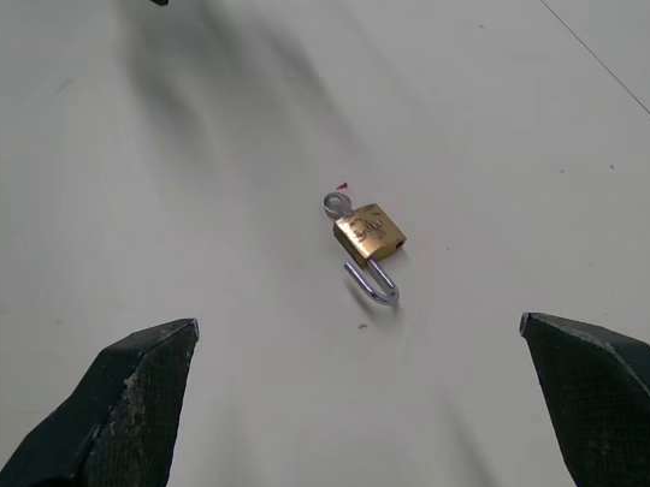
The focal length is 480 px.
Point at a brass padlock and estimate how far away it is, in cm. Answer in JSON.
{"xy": [365, 231], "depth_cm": 20.8}
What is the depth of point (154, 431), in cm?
7.7
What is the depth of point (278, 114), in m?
0.249
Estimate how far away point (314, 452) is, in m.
0.162
